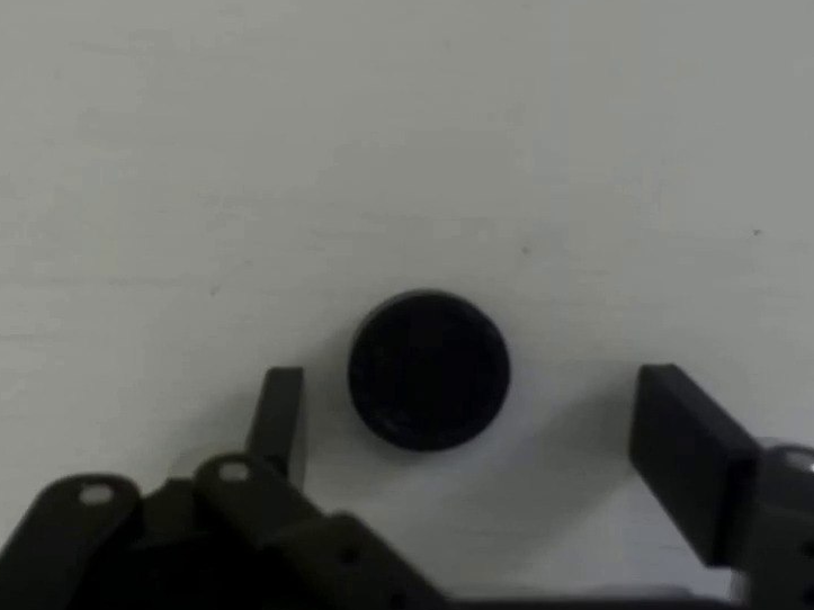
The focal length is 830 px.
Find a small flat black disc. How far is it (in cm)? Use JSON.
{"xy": [429, 369], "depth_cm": 16.2}
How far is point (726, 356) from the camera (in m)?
0.168
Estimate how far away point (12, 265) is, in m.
0.160
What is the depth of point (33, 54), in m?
0.154
